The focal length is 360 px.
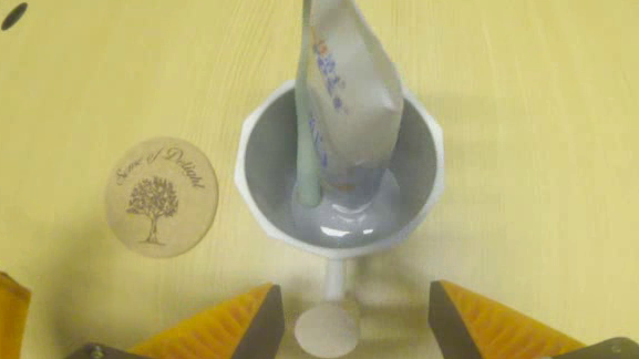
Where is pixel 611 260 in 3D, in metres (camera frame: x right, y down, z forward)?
(0.193, 0.073, 0.175)

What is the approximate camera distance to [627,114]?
199mm

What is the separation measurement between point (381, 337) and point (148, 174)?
7.58 inches

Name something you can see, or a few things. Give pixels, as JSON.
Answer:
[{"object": "cup", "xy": [349, 229]}]

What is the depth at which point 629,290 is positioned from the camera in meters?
0.166

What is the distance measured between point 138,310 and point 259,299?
132 millimetres

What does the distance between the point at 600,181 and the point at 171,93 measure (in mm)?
326

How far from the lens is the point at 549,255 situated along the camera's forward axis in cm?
18.5

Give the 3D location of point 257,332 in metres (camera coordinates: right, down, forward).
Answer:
(-0.024, 0.064, 0.119)

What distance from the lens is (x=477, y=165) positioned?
0.680 ft

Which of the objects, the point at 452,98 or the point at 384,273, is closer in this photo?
the point at 384,273

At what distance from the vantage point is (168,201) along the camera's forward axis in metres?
0.225

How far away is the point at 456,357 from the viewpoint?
10.8 centimetres

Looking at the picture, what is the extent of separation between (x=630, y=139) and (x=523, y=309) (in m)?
0.170

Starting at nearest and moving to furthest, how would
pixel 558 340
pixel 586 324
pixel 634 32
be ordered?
pixel 558 340, pixel 586 324, pixel 634 32

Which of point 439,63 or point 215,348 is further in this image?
point 439,63

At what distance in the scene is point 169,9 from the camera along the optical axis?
282 mm

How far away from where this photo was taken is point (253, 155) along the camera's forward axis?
0.135m
